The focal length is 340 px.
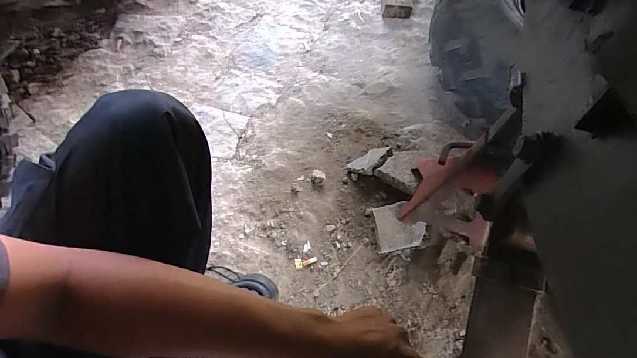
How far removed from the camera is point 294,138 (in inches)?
35.39

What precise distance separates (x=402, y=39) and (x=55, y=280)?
1089 millimetres

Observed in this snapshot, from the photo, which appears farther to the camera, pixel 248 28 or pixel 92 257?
pixel 248 28

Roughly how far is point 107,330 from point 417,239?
1.884ft

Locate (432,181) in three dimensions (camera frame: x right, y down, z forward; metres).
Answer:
(0.225, 0.004, 0.675)

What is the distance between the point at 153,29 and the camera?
3.483ft

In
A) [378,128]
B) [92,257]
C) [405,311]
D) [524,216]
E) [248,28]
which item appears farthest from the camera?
[248,28]

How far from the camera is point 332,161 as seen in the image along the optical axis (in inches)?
34.10

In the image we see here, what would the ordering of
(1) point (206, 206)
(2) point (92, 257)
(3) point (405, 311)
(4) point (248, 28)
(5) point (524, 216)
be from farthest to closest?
(4) point (248, 28) → (3) point (405, 311) → (1) point (206, 206) → (5) point (524, 216) → (2) point (92, 257)

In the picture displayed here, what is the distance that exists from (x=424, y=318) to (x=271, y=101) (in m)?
0.655

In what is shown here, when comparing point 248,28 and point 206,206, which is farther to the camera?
point 248,28

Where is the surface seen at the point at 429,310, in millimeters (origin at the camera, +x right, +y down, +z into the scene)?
(210, 248, 647)

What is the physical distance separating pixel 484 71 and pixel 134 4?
1.095m

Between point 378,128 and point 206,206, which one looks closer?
point 206,206

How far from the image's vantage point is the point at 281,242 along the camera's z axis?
0.747 m

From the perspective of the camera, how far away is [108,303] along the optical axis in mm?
280

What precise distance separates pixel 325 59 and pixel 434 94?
0.340 metres

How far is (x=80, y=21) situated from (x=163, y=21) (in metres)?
0.293

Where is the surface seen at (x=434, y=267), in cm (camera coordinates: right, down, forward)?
(23.3, 17.7, 68.6)

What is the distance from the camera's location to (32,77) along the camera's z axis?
0.974m

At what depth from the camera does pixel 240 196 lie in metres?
0.798

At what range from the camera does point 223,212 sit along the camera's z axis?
0.774 metres

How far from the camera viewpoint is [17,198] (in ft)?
1.199
